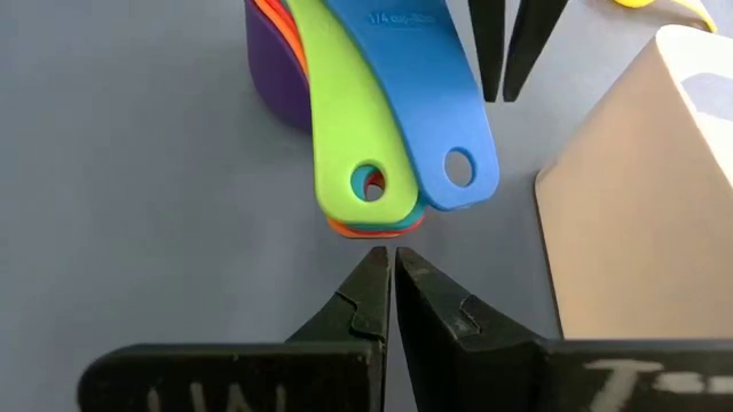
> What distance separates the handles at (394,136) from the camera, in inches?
4.3 inches
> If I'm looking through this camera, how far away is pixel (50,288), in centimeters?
12.2 centimeters
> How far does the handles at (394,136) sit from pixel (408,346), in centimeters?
5.7 centimeters
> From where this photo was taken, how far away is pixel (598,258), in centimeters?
13.2 centimeters
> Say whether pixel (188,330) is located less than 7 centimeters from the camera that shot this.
no
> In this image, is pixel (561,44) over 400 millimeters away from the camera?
no
